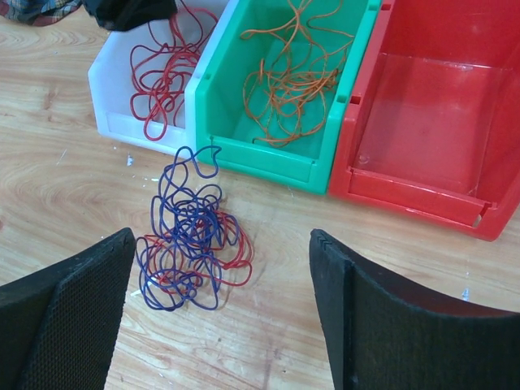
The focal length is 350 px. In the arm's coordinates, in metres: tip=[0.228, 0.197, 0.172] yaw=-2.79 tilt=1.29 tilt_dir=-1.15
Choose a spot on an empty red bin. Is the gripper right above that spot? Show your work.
Empty red bin: at (448, 122)
Going straight down, the gripper lands at: (278, 291)
Error right in the image ≈ 0.158 m
Error up in the image ≈ 0.137 m
Image right, in the arm's axes = (cos(yaw), sin(yaw)) = (cos(-2.79), sin(-2.79)) = (-0.939, -0.344)
Image up, in the arm's axes = (-sin(yaw), cos(yaw)) = (0.344, -0.939)
Move = error right × image right + error up × image up = 0.158 × (-0.939, -0.344) + 0.137 × (0.344, -0.939) = (-0.101, -0.183) m
Target = tip + move = (0.228, 0.197) + (-0.101, -0.183) = (0.127, 0.014) m
Distance to move = √((-0.101)² + (-0.183)²) = 0.209 m
Lined up (within 0.02 m)? 0.209 ≥ 0.02, so no
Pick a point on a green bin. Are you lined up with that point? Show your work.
Green bin: at (215, 122)
Going straight down, the gripper lands at: (278, 291)
Error right in the image ≈ -0.043 m
Error up in the image ≈ 0.141 m
Image right, in the arm's axes = (cos(yaw), sin(yaw)) = (cos(-2.79), sin(-2.79)) = (-0.939, -0.344)
Image up, in the arm's axes = (-sin(yaw), cos(yaw)) = (0.344, -0.939)
Move = error right × image right + error up × image up = -0.043 × (-0.939, -0.344) + 0.141 × (0.344, -0.939) = (0.089, -0.118) m
Target = tip + move = (0.228, 0.197) + (0.089, -0.118) = (0.317, 0.079) m
Distance to move = √(0.089² + (-0.118)²) = 0.148 m
Lined up (within 0.02 m)? 0.148 ≥ 0.02, so no
